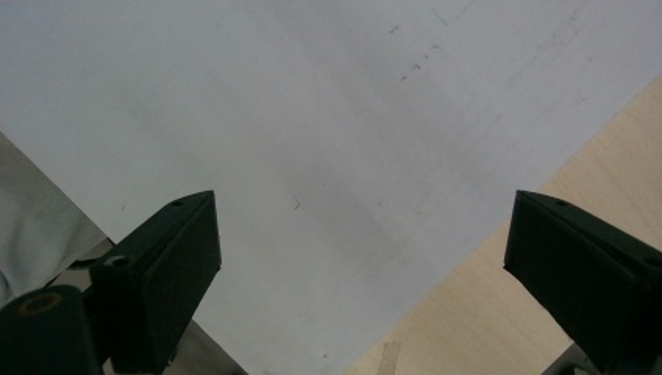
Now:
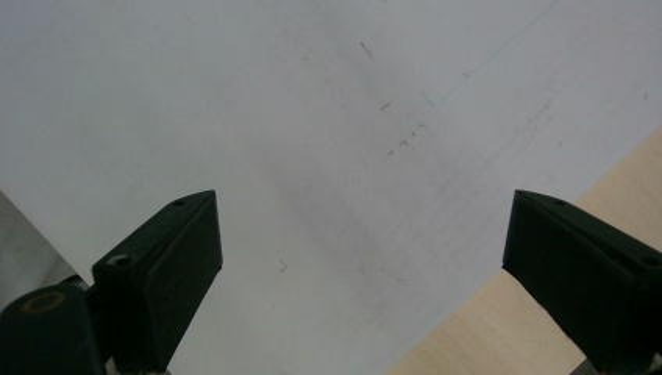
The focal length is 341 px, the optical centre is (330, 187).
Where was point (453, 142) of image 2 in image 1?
[470, 63]
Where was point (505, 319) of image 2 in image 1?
hidden
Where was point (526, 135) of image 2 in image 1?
[551, 50]
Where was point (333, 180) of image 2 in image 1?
[343, 110]
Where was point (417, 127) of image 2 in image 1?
[430, 48]
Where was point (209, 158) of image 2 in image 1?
[214, 94]
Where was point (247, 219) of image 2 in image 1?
[256, 156]
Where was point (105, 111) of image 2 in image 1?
[104, 52]
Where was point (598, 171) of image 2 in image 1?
[635, 85]
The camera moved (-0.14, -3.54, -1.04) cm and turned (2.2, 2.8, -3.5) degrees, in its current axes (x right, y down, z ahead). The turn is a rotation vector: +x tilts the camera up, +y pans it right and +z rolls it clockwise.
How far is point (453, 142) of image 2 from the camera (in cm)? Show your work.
Same point in image 1: (470, 63)
Lens distortion: small
Corrected for the turn = (470, 63) rotated by (-2.2, -2.8, 3.5) degrees = (456, 88)
Disparity in y = 88 - 142 = -54 px
Pixels from centre = 88 - 187 = -99 px
Depth = (focal length * move down - pixels from centre * move ahead) / disparity = (341 * (-3.54) - (-99) * (-1.04)) / (-54) = (-1207.14 - 102.96) / (-54) = -1310.1 / (-54) = 24.3 cm
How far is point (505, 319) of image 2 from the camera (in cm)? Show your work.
Same point in image 1: hidden, so can't triangulate
Estimated depth ≈ 26.5 cm
